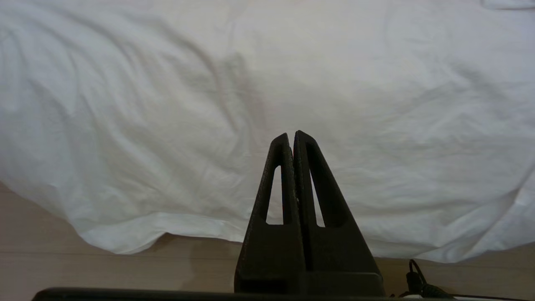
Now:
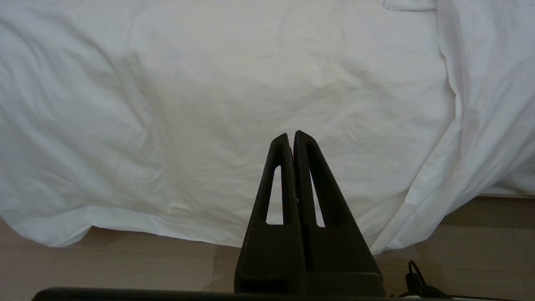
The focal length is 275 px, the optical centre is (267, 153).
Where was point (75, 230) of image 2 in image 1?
[147, 237]
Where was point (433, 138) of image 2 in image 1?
out of view
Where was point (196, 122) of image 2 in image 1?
[298, 125]
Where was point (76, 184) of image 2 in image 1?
[156, 191]
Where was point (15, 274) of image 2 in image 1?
[68, 281]
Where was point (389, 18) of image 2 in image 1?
[492, 16]
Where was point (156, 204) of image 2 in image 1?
[235, 209]
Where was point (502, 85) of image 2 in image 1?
out of view
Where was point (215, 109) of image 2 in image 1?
[321, 112]
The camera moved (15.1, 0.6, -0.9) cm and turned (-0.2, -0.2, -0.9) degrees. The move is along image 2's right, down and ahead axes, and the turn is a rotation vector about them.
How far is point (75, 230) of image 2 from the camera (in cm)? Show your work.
Match in image 1: (147, 237)
Lens distortion: small
Corrected for the turn = (147, 237) rotated by (0.2, 0.2, 0.9) degrees = (147, 234)
Shift in x = 147 - 75 = 72 px
Pixels from centre = 147 - 267 = -120 px
Depth = (focal length * move right - pixels from centre * move ahead) / shift = (275 * 15.1 - (-120) * (-0.9)) / 72 = (4152.5 - 108) / 72 = 4044.5 / 72 = 56.2 cm
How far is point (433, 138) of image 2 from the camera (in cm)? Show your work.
Match in image 1: out of view, so can't triangulate
Estimated depth: about 37.3 cm
